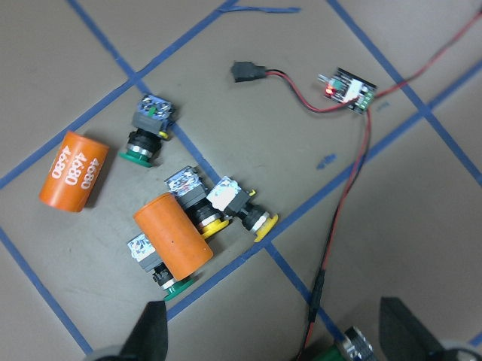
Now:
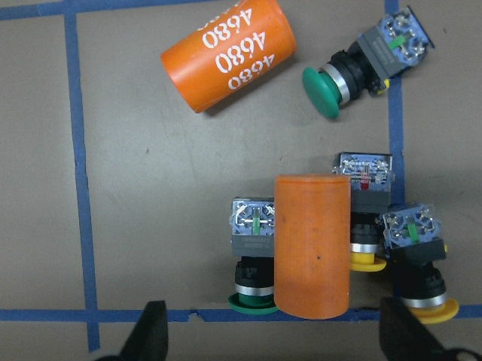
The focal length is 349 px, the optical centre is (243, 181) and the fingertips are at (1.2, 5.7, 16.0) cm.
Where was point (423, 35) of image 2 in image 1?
[162, 100]
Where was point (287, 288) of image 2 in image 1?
[172, 267]
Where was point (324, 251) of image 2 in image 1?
[173, 236]
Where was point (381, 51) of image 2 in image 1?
[146, 121]
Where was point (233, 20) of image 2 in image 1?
[62, 156]
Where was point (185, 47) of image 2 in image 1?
[47, 185]
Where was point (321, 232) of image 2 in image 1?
[166, 228]
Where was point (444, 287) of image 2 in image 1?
[262, 210]
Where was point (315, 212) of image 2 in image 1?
[158, 220]
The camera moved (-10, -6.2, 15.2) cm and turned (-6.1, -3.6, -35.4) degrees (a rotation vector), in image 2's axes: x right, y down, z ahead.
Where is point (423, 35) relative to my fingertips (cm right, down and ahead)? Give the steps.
Same point in image 1: (162, 100)
Lens distortion: small
Without the rotation = (162, 100) rotated by (6.1, 3.6, 35.4) degrees = (256, 36)
Disparity in x = 256 - 423 = -167 px
Pixels from centre = 256 - 243 = 13 px
Depth = (focal length × move right - pixels from centre × move ahead) / disparity = (349 × (-10) - 13 × 15.2) / (-167) = (-3490 - 197.6) / (-167) = -3687.6 / (-167) = 22.1 cm
Right of the camera = (x - centre x) × depth / focal length = (423 - 243) × 22.1 / 349 = 11.4 cm
Down from the camera = (y - centre y) × depth / focal length = (35 - 181) × 22.1 / 349 = -9.2 cm
From the fingertips = (right, down, depth) - fingertips = (11.4, -9.2, 22.1) - (1.2, 5.7, 16.0) = (10.2, -14.9, 6.1) cm
If I closed now, would that point be between the fingertips? no
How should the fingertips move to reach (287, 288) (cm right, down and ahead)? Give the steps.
Same point in image 1: (172, 267)
Lens distortion: small
Without the rotation = (172, 267) rotated by (6.1, 3.6, 35.4) degrees = (169, 181)
Disparity in x = 169 - 287 = -118 px
Pixels from centre = 169 - 243 = -74 px
Depth = (focal length × move right - pixels from centre × move ahead) / disparity = (349 × (-10) - (-74) × 15.2) / (-118) = (-3490 - (-1124.8)) / (-118) = -2365.2 / (-118) = 20.0 cm
Right of the camera = (x - centre x) × depth / focal length = (287 - 243) × 20.0 / 349 = 2.5 cm
Down from the camera = (y - centre y) × depth / focal length = (288 - 181) × 20.0 / 349 = 6.1 cm
From the fingertips = (right, down, depth) - fingertips = (2.5, 6.1, 20.0) - (1.2, 5.7, 16.0) = (1.3, 0.4, 4.0) cm
If I closed now, would that point be between the fingertips? no
